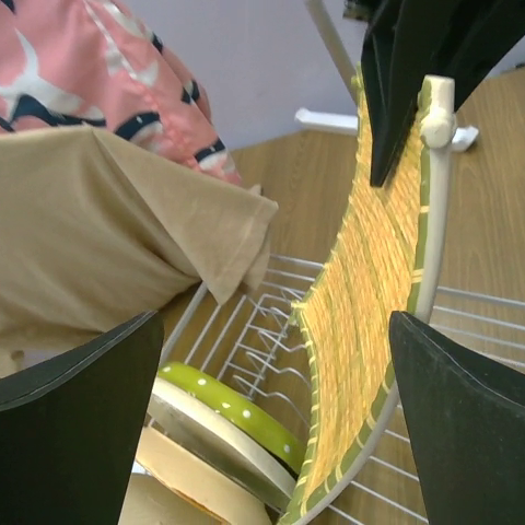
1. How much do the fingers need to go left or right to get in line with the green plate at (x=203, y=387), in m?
left 0.069 m
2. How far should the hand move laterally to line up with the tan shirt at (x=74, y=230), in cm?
left 22.2 cm
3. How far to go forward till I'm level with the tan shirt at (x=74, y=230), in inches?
9.2 in
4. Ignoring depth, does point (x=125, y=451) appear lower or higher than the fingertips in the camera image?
lower
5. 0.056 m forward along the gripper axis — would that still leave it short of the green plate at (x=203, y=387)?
yes
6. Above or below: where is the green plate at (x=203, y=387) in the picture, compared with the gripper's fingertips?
below
